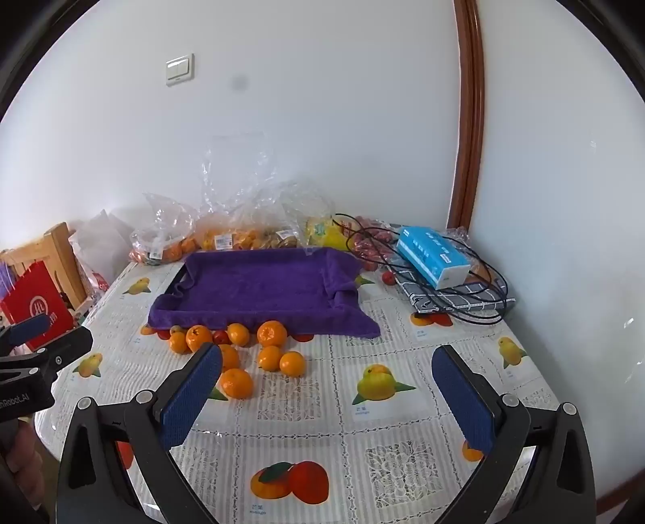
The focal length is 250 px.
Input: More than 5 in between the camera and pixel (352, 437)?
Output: yes
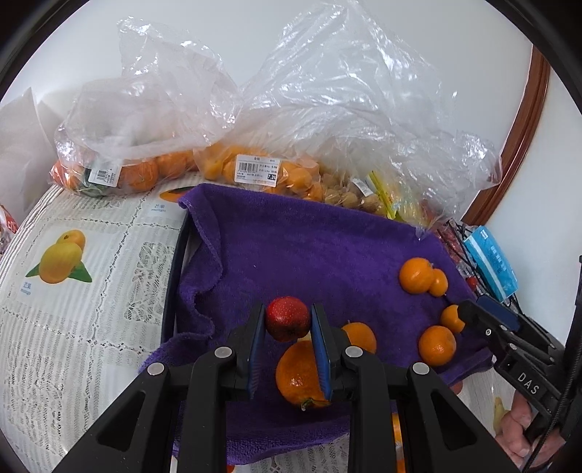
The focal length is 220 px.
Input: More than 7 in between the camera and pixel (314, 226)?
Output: yes
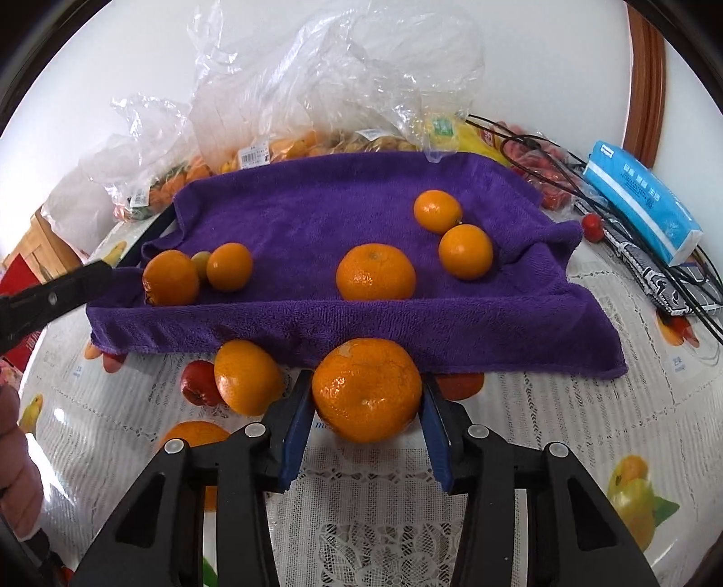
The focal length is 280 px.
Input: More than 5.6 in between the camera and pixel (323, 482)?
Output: no
